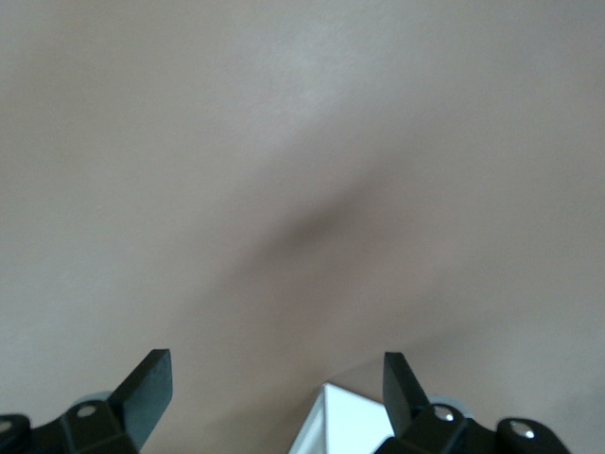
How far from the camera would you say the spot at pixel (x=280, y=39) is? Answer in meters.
about 0.346 m
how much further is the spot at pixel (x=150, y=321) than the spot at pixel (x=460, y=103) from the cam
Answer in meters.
about 0.082 m
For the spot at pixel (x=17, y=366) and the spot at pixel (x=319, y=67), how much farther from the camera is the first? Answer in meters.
about 0.111 m
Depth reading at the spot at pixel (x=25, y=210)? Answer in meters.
about 0.403 m
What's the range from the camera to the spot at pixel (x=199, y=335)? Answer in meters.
about 0.443 m
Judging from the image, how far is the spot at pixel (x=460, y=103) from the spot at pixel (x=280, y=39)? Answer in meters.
about 0.186 m
